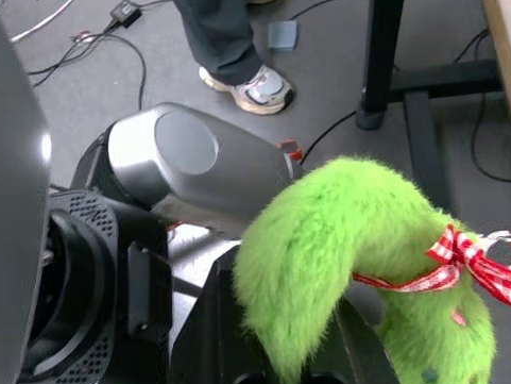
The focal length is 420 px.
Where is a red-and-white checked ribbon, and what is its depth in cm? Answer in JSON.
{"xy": [454, 251], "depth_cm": 8.4}
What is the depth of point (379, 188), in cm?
8.2
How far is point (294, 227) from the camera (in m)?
0.06
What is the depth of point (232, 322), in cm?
6.5
